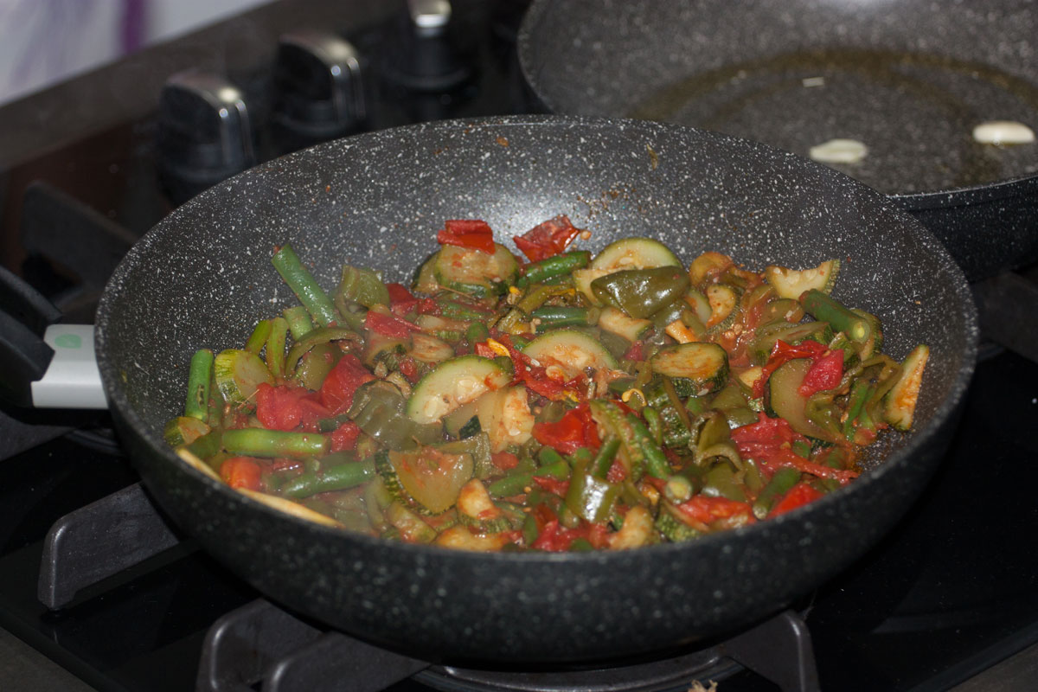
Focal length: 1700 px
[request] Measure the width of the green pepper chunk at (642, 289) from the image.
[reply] 17 mm.
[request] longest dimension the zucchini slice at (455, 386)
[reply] 34 mm.
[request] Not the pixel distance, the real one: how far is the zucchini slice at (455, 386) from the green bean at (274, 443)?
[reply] 64 mm.
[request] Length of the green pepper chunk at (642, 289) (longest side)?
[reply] 33 mm.
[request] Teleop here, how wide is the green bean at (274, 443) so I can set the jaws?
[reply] 8 mm.
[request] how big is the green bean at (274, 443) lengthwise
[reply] 34 mm.
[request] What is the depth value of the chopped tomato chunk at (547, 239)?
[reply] 627 mm.
